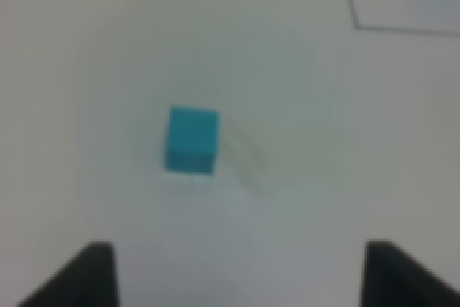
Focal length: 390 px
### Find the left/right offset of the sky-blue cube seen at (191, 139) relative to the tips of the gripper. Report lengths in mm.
left by 32

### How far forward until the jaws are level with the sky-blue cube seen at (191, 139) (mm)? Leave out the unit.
211

